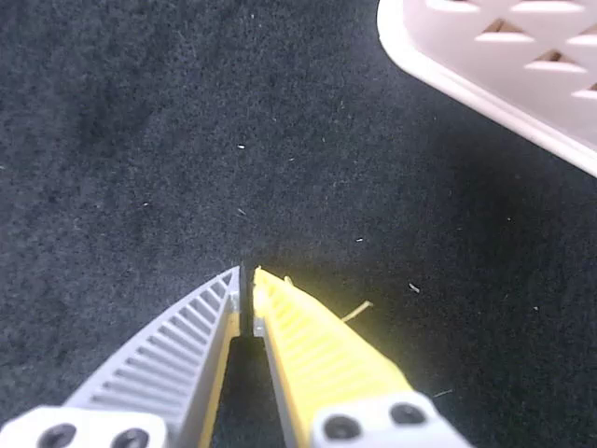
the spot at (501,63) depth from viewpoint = 12.7 cm
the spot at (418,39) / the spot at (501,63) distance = 2.8 cm
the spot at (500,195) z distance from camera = 14.7 cm
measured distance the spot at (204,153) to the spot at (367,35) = 6.8 cm
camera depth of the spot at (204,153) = 14.0 cm
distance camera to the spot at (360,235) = 14.3 cm
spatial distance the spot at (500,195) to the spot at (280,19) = 9.6 cm
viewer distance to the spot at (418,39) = 14.0 cm
